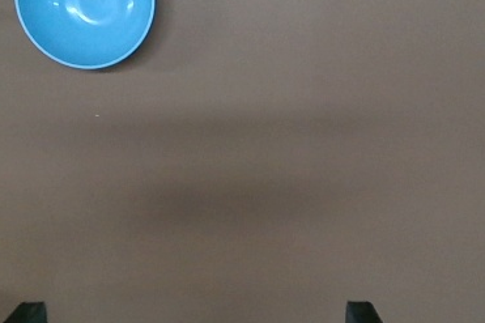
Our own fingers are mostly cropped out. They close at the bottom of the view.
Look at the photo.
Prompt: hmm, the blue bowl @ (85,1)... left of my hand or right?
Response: Should be left.

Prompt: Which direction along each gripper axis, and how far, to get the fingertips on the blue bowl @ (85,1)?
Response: Shift 14.0 centimeters left, 15.4 centimeters up and 37.4 centimeters forward.

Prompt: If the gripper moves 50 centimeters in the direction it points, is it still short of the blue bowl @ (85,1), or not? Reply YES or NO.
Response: NO

